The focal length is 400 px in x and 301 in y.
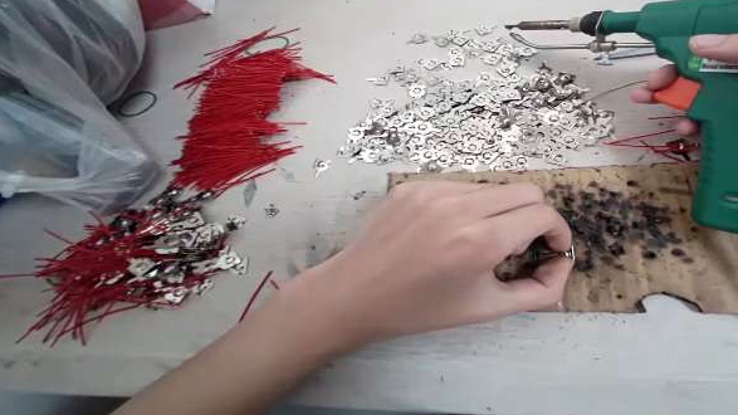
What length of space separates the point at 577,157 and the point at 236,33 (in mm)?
350

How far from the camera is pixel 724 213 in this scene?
0.531 ft

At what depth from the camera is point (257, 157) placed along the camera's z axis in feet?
1.082

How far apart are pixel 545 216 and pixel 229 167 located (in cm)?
24.3

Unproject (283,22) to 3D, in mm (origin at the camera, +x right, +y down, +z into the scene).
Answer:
(-81, -227, 370)

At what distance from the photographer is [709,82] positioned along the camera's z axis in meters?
0.152

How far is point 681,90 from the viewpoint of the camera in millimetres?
169

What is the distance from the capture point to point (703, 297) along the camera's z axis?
189mm

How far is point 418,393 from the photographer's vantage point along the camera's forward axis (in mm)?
253

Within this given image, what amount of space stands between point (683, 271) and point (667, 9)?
18.7cm

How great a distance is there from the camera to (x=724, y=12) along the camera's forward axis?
0.137 m

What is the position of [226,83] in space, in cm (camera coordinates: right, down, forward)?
(-11.1, -13.3, 34.1)

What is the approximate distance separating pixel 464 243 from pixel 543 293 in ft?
0.221

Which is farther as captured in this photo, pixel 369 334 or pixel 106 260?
pixel 106 260

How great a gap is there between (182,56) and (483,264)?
388mm

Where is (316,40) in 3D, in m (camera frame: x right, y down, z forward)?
(-0.048, -0.196, 0.350)

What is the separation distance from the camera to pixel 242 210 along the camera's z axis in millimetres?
327

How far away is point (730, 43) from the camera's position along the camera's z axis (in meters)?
0.129

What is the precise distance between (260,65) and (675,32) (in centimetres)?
30.7
